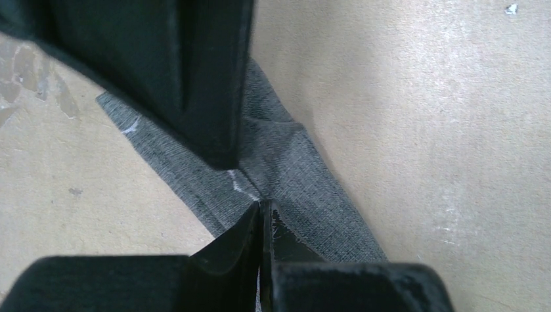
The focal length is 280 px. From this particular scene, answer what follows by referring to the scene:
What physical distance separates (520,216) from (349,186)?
0.304 ft

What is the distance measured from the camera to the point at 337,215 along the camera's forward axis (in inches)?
5.78

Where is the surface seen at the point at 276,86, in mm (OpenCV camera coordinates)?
(0, -42, 169)

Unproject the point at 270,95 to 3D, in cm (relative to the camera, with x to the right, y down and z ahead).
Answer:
(-0.3, -3.5, 16.6)

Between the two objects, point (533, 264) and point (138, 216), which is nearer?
point (533, 264)

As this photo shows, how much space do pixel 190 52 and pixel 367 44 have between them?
108mm

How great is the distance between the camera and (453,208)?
0.510 ft

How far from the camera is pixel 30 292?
0.107 ft

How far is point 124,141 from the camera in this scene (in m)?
0.190

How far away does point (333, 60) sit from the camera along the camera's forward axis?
162mm

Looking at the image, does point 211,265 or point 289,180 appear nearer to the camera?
point 211,265

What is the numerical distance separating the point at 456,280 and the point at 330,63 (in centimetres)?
14.4

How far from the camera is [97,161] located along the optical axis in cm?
19.6

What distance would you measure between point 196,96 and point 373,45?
10.8 centimetres

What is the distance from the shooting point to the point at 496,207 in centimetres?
15.1

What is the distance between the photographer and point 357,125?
0.162m

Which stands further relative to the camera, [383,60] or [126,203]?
[126,203]
